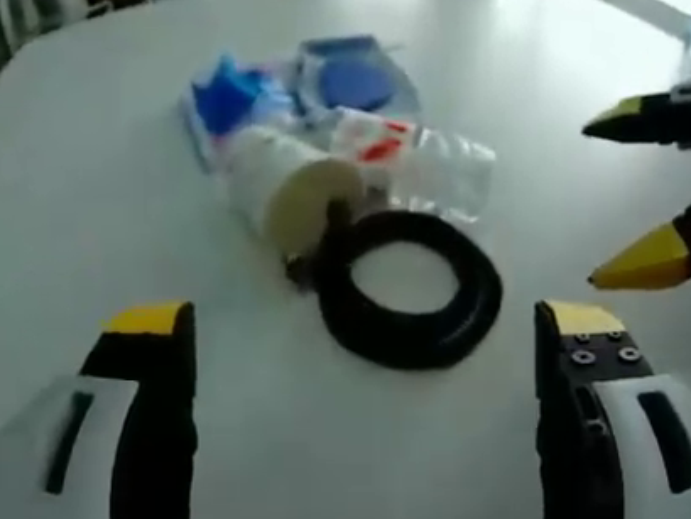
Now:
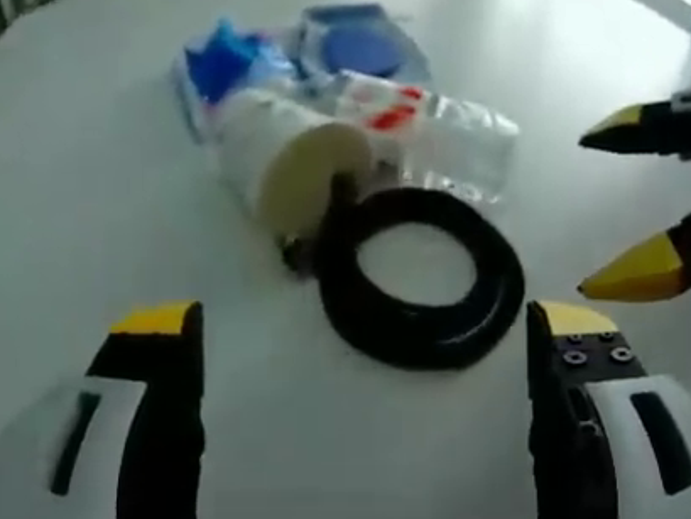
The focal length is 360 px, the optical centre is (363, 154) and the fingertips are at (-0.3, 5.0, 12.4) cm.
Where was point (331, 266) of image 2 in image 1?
[328, 282]
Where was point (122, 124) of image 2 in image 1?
[134, 154]
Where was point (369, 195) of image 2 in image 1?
[362, 217]
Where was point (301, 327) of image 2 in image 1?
[302, 336]
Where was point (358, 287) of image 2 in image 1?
[352, 299]
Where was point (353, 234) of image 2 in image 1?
[348, 252]
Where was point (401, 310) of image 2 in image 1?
[390, 318]
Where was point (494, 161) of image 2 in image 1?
[474, 185]
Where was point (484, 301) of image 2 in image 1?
[463, 308]
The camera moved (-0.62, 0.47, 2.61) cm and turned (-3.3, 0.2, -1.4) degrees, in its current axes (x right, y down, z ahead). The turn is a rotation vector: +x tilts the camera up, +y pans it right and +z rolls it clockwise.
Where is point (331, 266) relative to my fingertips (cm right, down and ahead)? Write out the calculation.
Match in image 1: (328, 282)
Lens distortion: small
Corrected for the turn = (328, 282) rotated by (3.3, -0.2, 1.4) degrees = (325, 258)
Parallax in y = 258 - 266 = -8 px, too small to triangulate
Depth ≈ 17.0 cm
Right of the camera ≈ -1.5 cm
Down from the camera ≈ 5.5 cm
Offset = (right, down, depth) - fingertips = (-1.5, 5.5, 17.0) - (-0.3, 5.0, 12.4) = (-1.2, 0.5, 4.6) cm
Would closing now pinch that exact spot? no
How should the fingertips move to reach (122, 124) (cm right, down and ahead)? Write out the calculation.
Match in image 1: (134, 154)
Lens distortion: too large to triangulate
Depth ≈ 25.7 cm
Right of the camera ≈ -20.6 cm
Down from the camera ≈ -2.5 cm
Offset = (right, down, depth) - fingertips = (-20.6, -2.5, 25.7) - (-0.3, 5.0, 12.4) = (-20.3, -7.5, 13.3) cm
Would closing now pinch that exact spot? no
